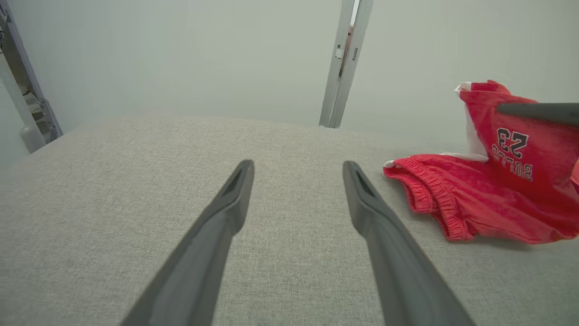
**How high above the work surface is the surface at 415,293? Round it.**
It's 14 centimeters up.

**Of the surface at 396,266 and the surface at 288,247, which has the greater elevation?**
It's the surface at 396,266.

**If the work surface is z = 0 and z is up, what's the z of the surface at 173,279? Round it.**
Its height is 14 centimeters.

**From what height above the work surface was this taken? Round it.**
It's 20 centimeters up.

